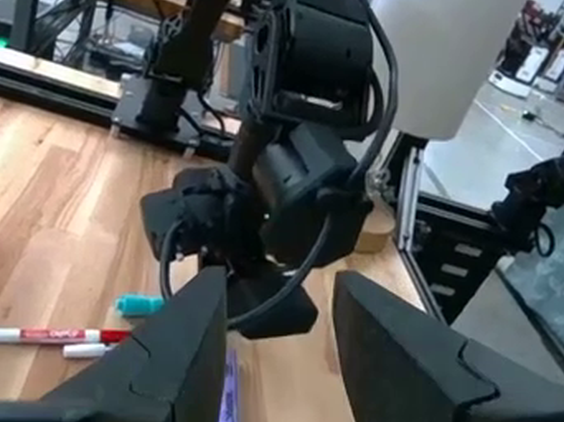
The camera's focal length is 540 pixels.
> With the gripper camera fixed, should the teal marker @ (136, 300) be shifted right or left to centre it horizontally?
right
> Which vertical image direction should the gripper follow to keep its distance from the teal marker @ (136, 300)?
up
